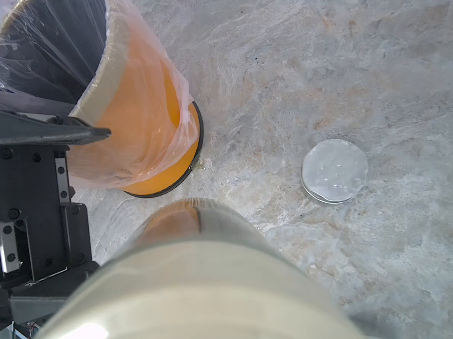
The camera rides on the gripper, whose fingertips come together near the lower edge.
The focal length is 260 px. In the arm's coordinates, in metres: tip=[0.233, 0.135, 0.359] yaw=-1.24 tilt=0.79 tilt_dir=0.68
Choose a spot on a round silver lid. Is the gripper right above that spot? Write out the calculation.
Round silver lid: pixel (334, 170)
Spot straight below the gripper: (276, 279)
Error right in the picture ≈ 0.093 m
Error up in the picture ≈ 0.141 m
Picture right, in the arm's axes = (cos(yaw), sin(yaw)) = (cos(-1.24), sin(-1.24)) = (0.325, -0.946)
Picture up, in the arm's axes = (-sin(yaw), cos(yaw)) = (0.946, 0.325)
Move = error right * picture right + error up * picture up = 0.093 * (0.325, -0.946) + 0.141 * (0.946, 0.325) = (0.164, -0.042) m
New position = tip + move = (0.233, 0.135) + (0.164, -0.042) = (0.397, 0.093) m
Distance to move = sqrt(0.164^2 + (-0.042)^2) = 0.169 m
Lined up (within 0.02 m)? 0.169 >= 0.02, so no
